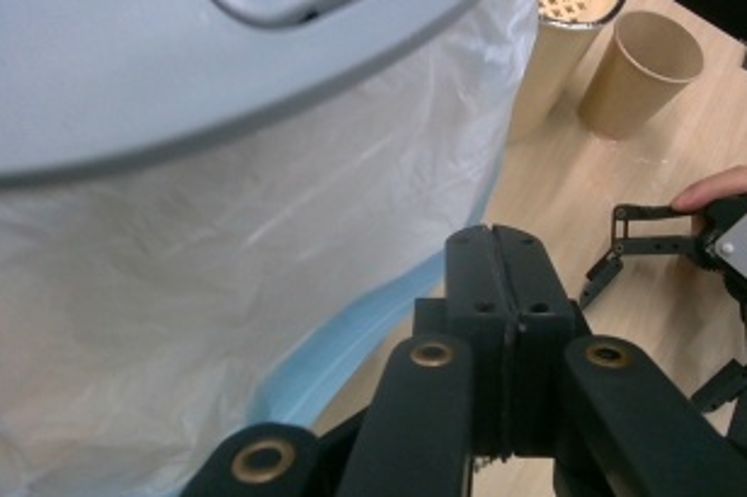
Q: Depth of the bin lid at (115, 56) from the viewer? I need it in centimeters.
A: around 7.8 centimeters
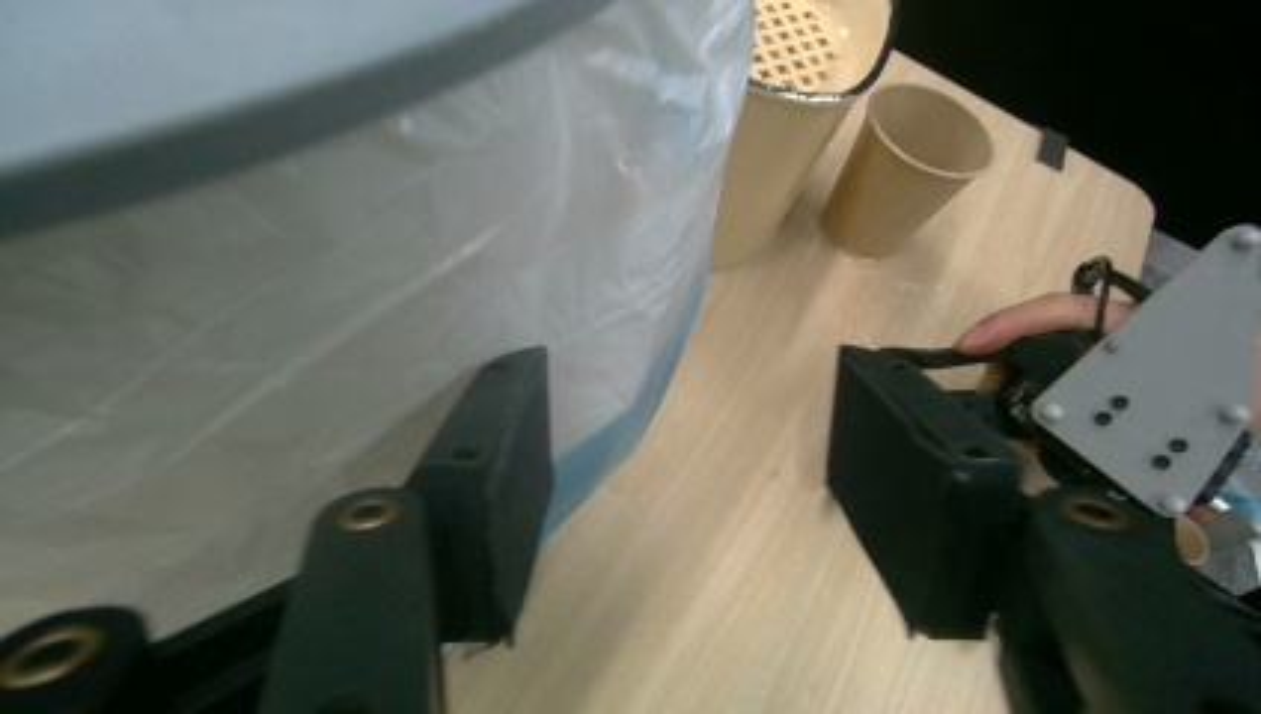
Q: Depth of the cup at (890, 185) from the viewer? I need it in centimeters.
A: around 34.5 centimeters
